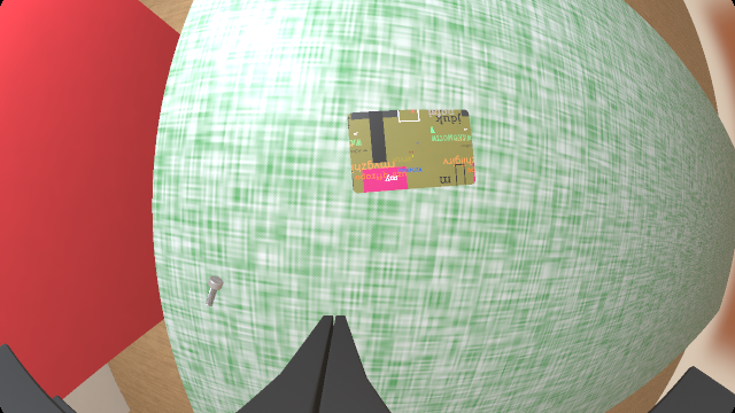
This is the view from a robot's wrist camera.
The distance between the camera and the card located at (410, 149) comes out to 16.9 cm.
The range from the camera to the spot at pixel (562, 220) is 18.0 cm.
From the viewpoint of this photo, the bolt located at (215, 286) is 16.2 cm away.
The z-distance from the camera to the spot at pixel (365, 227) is 17.3 cm.
